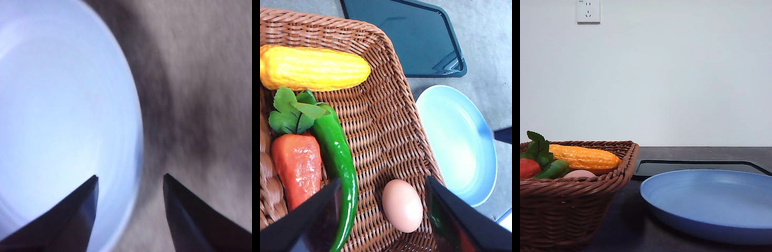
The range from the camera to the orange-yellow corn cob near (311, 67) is 23.9 centimetres.
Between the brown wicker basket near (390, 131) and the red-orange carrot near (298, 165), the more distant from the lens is the brown wicker basket.
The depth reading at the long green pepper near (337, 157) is 24.3 centimetres.
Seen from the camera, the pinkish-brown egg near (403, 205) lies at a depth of 26.2 centimetres.
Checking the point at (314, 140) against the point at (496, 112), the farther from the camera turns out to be the point at (496, 112).
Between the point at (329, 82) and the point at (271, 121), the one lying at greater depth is the point at (329, 82).
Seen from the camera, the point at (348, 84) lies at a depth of 28.2 centimetres.
